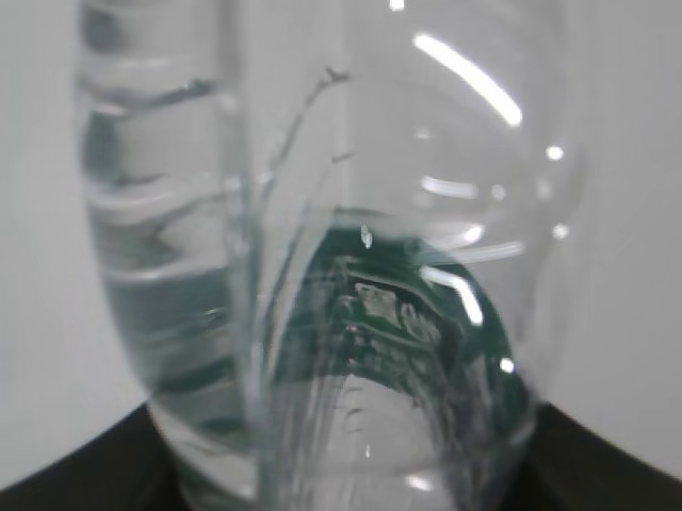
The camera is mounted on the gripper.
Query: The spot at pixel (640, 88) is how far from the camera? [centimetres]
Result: 29.2
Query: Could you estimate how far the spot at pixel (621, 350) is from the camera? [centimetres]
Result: 28.3
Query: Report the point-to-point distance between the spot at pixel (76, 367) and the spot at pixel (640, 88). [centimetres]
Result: 35.5
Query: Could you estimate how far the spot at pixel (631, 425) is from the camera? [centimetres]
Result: 27.7
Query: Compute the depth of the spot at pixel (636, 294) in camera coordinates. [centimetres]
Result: 28.5
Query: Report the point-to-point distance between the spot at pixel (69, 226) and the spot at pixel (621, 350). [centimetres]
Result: 30.8
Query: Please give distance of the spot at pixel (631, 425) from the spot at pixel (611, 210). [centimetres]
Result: 11.4
